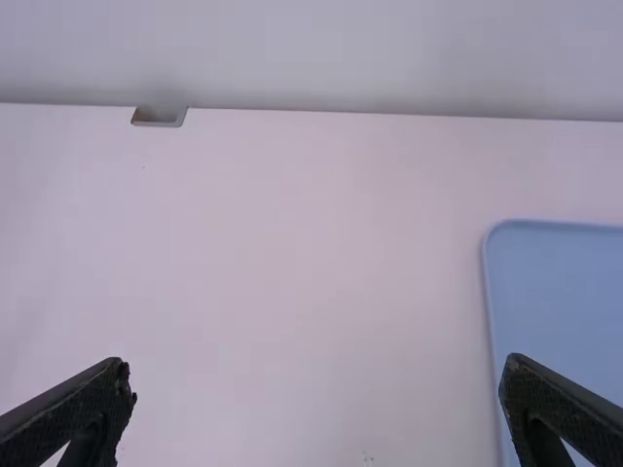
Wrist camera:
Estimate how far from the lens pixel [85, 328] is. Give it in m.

0.336 m

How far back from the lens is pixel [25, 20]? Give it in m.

0.405 m

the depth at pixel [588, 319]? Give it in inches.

12.4 in

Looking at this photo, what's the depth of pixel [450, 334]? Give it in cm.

31.8 cm

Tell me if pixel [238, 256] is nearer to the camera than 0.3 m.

no

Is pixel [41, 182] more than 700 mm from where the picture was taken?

no

